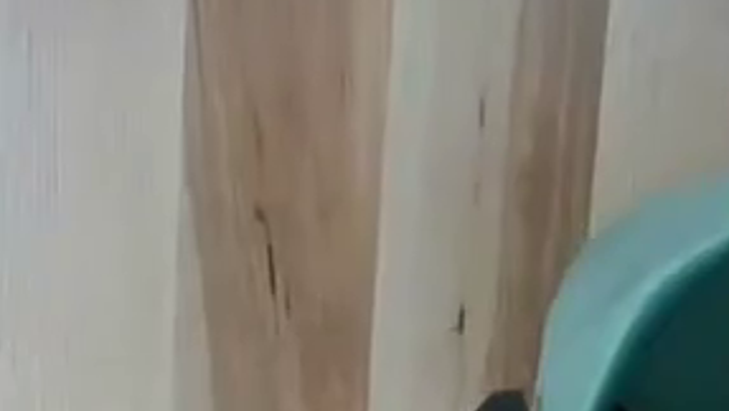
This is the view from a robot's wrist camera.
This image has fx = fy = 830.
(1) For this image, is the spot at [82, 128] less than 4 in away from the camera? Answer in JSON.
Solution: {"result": false}
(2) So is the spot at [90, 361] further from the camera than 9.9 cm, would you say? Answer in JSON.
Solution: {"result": true}
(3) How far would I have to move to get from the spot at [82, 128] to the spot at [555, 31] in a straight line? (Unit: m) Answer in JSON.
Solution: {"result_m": 0.102}
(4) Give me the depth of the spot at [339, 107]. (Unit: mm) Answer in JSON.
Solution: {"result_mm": 176}
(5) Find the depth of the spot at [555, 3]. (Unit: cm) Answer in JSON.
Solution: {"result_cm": 16.6}
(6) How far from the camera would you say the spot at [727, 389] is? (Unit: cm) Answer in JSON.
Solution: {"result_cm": 15.4}
